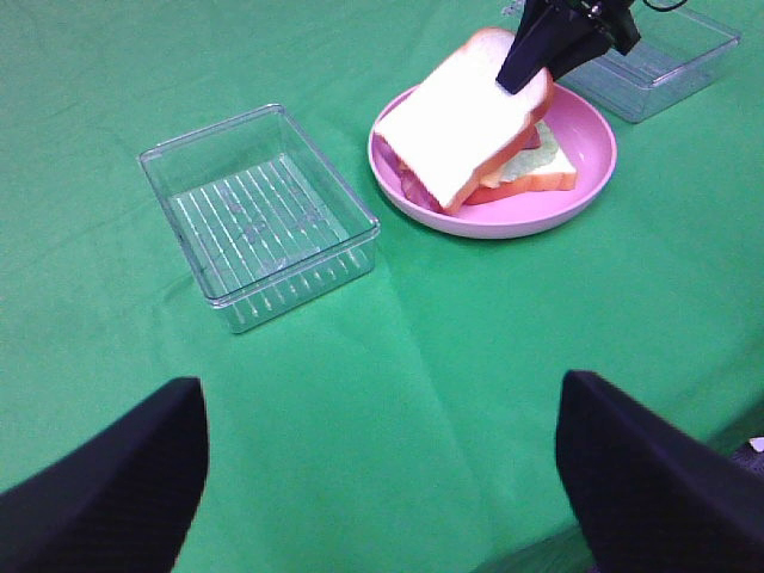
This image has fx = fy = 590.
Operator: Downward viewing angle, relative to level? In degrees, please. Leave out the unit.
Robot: 52
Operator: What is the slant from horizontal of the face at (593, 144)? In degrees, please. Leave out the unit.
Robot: 49
